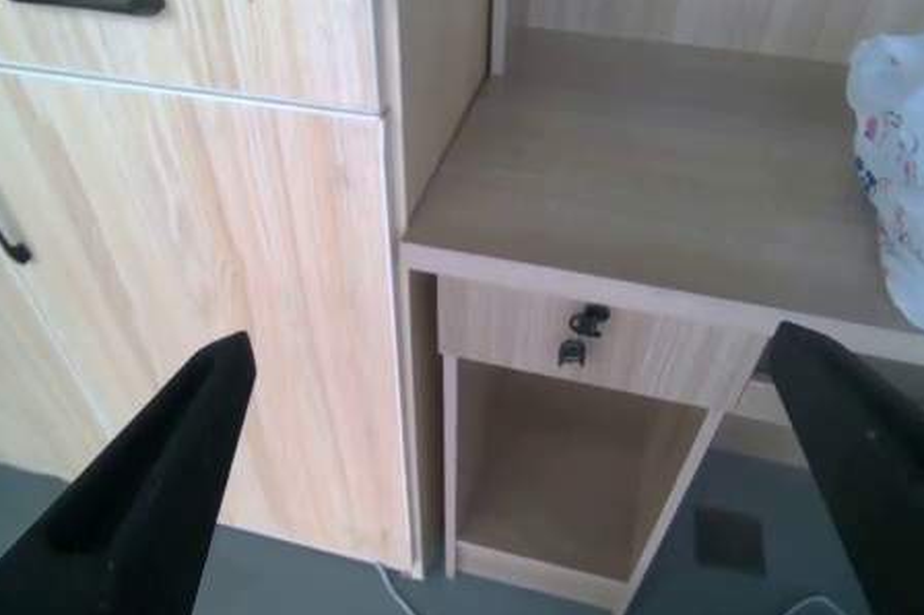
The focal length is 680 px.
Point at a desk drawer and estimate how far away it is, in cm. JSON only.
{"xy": [663, 358], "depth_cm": 58.9}
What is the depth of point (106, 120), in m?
0.53
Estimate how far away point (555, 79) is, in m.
0.72
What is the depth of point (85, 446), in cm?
93.8
